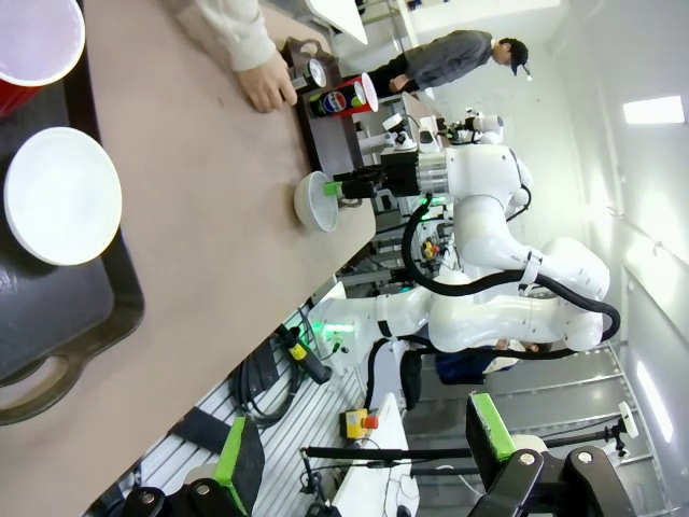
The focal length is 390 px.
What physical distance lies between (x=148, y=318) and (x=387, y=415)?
0.997 meters

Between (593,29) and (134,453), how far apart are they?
4.449 m

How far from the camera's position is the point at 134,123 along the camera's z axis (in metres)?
0.378

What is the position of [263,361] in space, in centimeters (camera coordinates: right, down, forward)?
(-16.2, 19.4, 75.7)

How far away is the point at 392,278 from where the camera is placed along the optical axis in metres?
2.659

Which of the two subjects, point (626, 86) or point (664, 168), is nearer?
point (664, 168)

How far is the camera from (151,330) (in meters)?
0.376

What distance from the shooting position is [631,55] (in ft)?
7.845

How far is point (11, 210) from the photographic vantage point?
0.686 feet

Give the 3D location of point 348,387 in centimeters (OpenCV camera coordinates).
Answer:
(1.2, 36.2, 111.4)

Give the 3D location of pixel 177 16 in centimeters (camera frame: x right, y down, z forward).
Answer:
(-23.9, -35.5, 44.4)

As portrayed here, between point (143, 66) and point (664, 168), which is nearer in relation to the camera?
point (143, 66)

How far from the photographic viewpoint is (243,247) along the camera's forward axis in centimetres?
54.7

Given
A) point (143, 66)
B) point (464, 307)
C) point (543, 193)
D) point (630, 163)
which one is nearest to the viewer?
point (143, 66)

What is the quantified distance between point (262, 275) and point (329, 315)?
18.68 inches

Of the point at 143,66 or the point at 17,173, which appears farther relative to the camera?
the point at 143,66

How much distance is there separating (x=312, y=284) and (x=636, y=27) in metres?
3.559

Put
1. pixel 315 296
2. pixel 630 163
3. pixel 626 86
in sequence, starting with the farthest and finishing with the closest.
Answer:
1. pixel 630 163
2. pixel 626 86
3. pixel 315 296

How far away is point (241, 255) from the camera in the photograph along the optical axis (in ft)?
1.766

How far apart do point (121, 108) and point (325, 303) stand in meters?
0.778

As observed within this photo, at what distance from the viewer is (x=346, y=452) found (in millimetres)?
691

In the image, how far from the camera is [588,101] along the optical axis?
11.077 ft

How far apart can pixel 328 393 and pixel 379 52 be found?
3.290m
